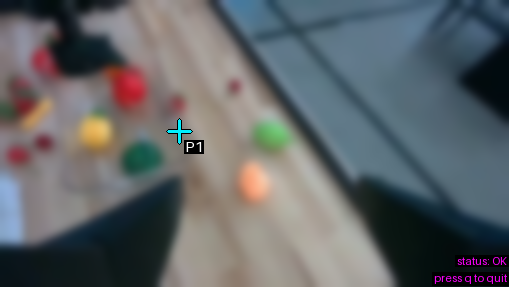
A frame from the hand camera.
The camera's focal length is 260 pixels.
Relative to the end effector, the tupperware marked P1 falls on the left.
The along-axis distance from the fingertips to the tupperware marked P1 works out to 37.4 cm.
